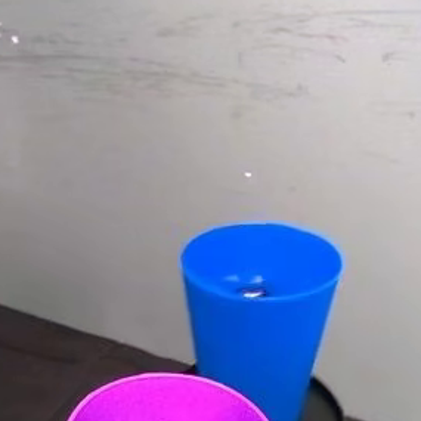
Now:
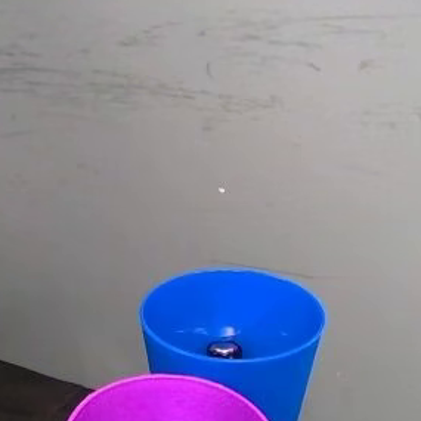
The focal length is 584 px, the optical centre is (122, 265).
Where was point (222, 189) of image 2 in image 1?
[248, 174]
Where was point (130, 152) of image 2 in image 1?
[162, 137]
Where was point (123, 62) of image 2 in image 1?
[159, 51]
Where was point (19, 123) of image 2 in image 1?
[57, 107]
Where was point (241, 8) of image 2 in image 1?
[273, 1]
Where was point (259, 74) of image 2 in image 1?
[287, 64]
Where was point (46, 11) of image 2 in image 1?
[89, 1]
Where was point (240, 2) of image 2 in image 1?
out of view
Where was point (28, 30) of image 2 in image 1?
[71, 19]
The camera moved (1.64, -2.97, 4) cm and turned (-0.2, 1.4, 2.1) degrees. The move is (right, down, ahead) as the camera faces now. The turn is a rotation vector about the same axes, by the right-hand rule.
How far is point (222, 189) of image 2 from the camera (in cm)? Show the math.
Same point in image 1: (248, 174)
Lens distortion: small
Without the rotation = (248, 174) rotated by (0.2, -1.4, -2.1) degrees = (230, 168)
Shift in y = 168 - 189 = -21 px
Pixels from centre = 168 - 265 = -97 px
Depth = (focal length * move down - pixels from centre * move ahead) / shift = (584 * (-2.97) - (-97) * 4) / (-21) = (-1734.48 - (-388)) / (-21) = -1346.48 / (-21) = 64.1 cm
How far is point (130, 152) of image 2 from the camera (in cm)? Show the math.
Same point in image 1: (162, 137)
Lens distortion: small
Without the rotation = (162, 137) rotated by (0.2, -1.4, -2.1) degrees = (143, 134)
Shift in y = 134 - 152 = -18 px
Pixels from centre = 134 - 265 = -131 px
Depth = (focal length * move down - pixels from centre * move ahead) / shift = (584 * (-2.97) - (-131) * 4) / (-18) = (-1734.48 - (-524)) / (-18) = -1210.48 / (-18) = 67.2 cm
